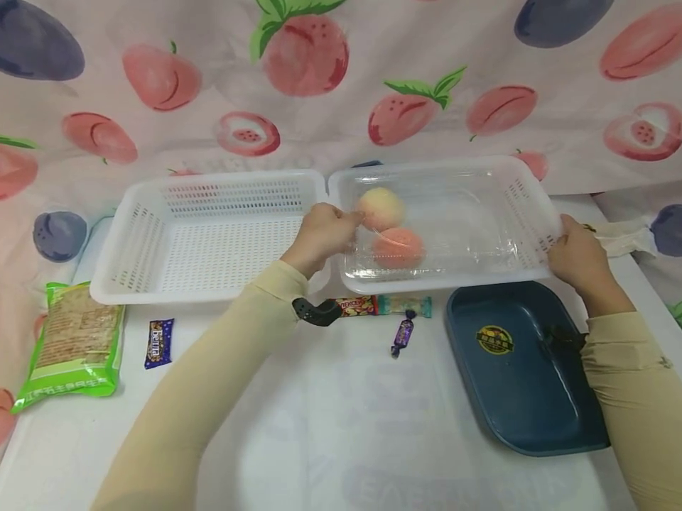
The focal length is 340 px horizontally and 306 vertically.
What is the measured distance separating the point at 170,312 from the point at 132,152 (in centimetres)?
29.2

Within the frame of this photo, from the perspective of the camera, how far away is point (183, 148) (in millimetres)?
547

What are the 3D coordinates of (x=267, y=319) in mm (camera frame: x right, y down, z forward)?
(-78, 75, 357)

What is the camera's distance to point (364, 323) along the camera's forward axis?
0.548m

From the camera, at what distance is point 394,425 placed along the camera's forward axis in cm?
46.7

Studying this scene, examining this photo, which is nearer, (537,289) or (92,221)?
(537,289)

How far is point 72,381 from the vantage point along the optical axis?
480mm

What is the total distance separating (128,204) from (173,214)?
0.286 feet

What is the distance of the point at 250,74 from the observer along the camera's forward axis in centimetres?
43.5

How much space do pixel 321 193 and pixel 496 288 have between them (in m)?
0.339

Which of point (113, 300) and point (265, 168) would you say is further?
point (265, 168)

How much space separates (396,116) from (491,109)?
0.145 m

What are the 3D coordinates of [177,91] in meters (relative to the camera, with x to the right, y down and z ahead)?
(-0.211, -0.235, 0.434)

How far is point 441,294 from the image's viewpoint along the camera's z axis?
57.2 cm

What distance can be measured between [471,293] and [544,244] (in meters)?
0.139

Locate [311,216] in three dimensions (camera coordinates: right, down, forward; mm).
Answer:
(-37, -54, 427)

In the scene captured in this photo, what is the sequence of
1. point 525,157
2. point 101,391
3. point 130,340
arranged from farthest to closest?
1. point 525,157
2. point 130,340
3. point 101,391

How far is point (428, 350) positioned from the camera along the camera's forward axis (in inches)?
20.79

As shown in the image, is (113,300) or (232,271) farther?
(232,271)

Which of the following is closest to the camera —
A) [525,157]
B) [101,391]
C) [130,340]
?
[101,391]

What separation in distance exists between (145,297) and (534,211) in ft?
2.162

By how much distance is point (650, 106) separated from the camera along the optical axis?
501 millimetres

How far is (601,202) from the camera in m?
0.676
